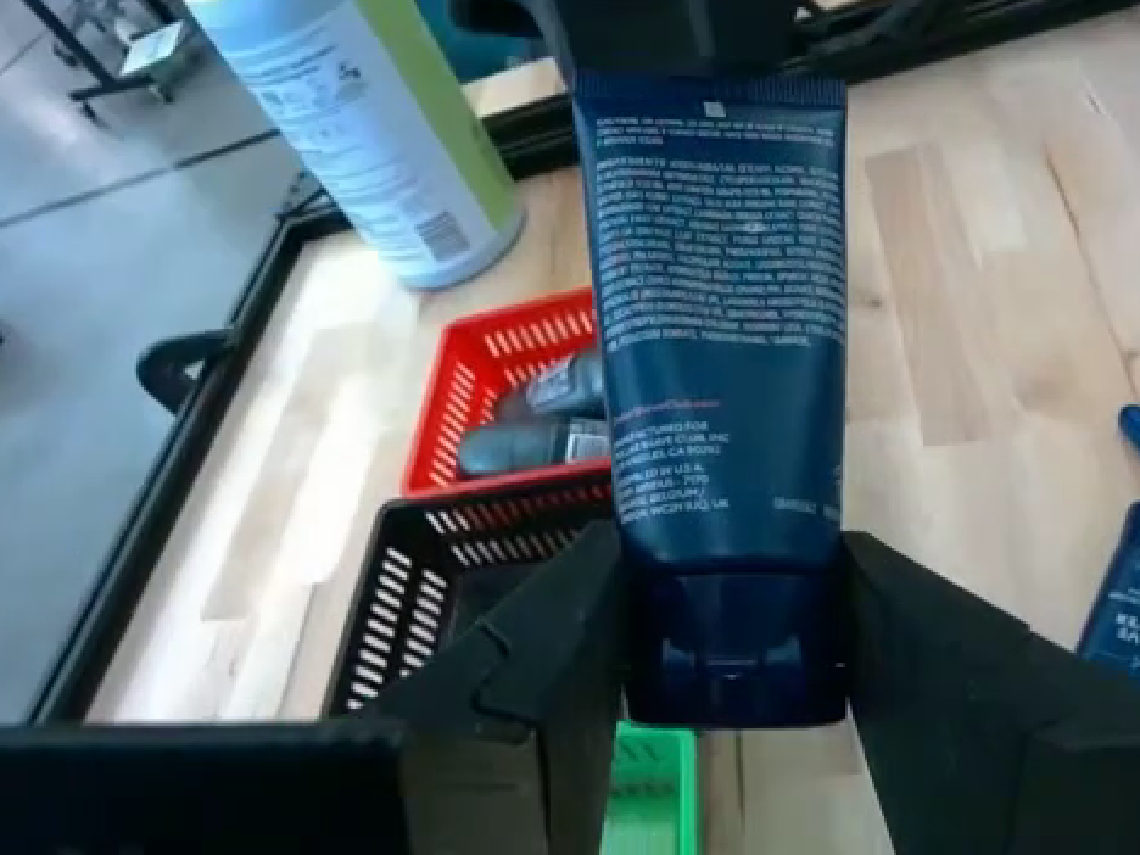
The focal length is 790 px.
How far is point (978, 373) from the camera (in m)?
0.370
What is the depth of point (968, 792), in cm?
6.8
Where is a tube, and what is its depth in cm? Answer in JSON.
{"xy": [710, 320], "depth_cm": 10.8}
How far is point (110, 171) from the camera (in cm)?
346.7
